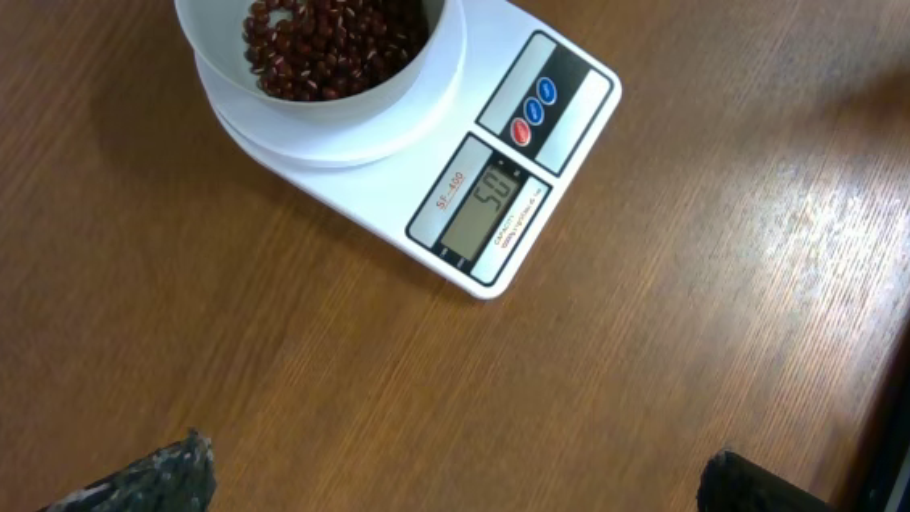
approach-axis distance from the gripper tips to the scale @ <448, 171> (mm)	212
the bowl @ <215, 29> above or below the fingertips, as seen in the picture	above
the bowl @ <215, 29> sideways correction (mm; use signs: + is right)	-117
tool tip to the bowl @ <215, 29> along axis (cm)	20.1
